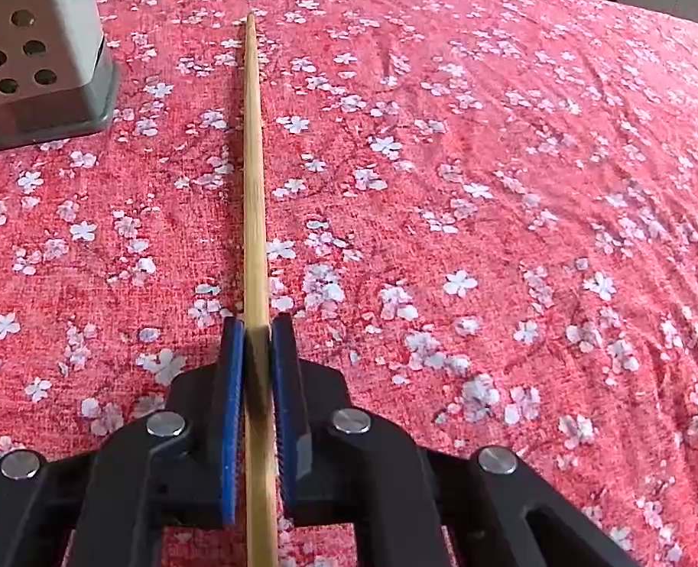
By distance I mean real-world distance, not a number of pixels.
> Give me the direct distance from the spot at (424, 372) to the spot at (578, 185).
11.3 centimeters
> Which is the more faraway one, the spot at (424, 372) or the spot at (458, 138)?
The spot at (458, 138)
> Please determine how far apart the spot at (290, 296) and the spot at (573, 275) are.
9.9 centimeters
